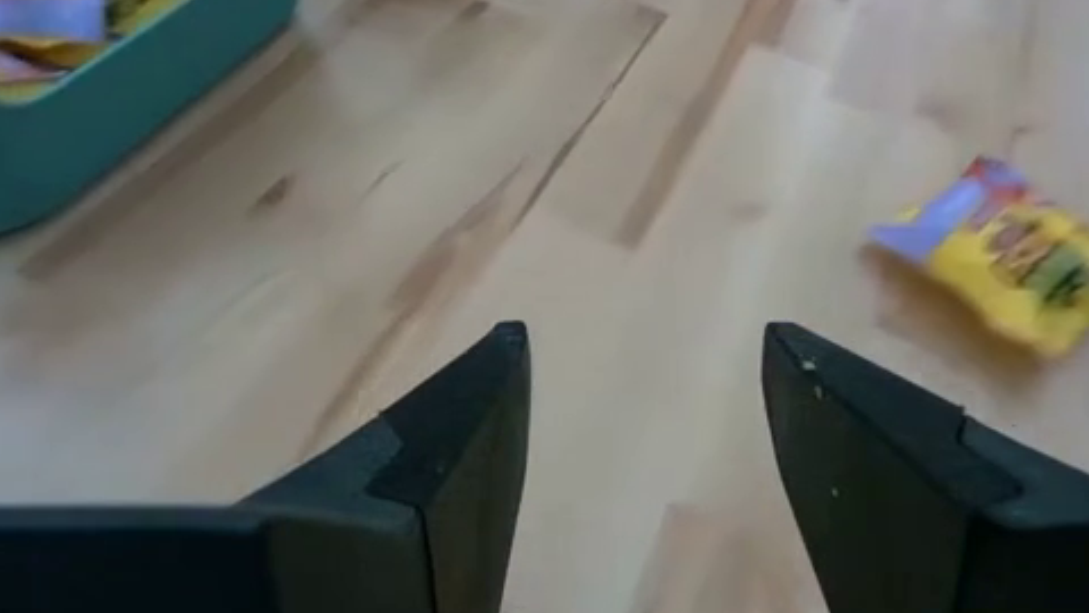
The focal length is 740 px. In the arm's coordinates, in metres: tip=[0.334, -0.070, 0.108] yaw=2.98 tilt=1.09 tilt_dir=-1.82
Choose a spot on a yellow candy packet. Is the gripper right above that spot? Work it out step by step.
Yellow candy packet: at (992, 239)
Going straight down, the gripper lands at: (552, 585)
Gap right in the image ≈ 0.157 m
Gap up in the image ≈ 0.118 m
Image right, in the arm's axes = (cos(yaw), sin(yaw)) = (cos(2.98), sin(2.98)) = (-0.987, 0.161)
Image up, in the arm's axes = (-sin(yaw), cos(yaw)) = (-0.161, -0.987)
Move = gap right × image right + gap up × image up = 0.157 × (-0.987, 0.161) + 0.118 × (-0.161, -0.987) = (-0.174, -0.091) m
New position = tip + move = (0.334, -0.070) + (-0.174, -0.091) = (0.160, -0.161) m
Distance to move = √((-0.174)² + (-0.091)²) = 0.196 m
Lined up (within 0.02 m)? 0.196 ≥ 0.02, so no
